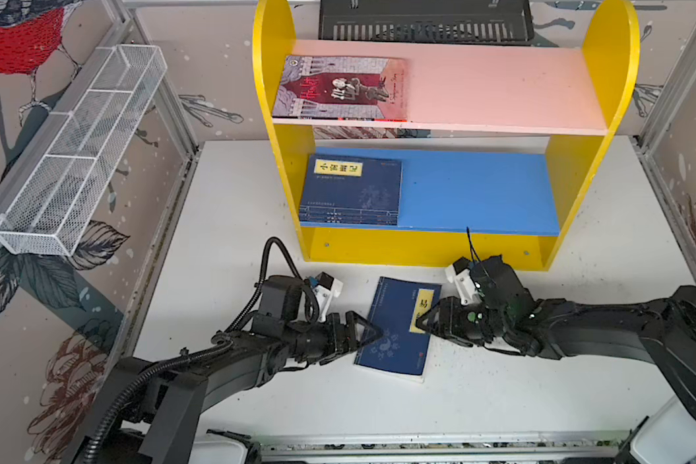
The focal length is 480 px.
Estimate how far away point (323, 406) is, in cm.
83.3
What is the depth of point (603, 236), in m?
1.060
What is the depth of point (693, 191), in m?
1.082
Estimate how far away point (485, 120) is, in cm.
69.4
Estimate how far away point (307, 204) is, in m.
0.893
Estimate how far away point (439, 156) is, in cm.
100.5
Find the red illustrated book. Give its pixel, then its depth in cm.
(312, 86), 73.3 cm
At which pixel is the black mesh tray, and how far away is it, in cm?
(376, 18), 96.5 cm
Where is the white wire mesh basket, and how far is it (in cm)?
(57, 204), 72.2 cm
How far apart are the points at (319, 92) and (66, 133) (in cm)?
41.8
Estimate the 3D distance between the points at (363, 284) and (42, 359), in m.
0.550
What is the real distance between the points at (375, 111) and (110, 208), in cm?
61.4
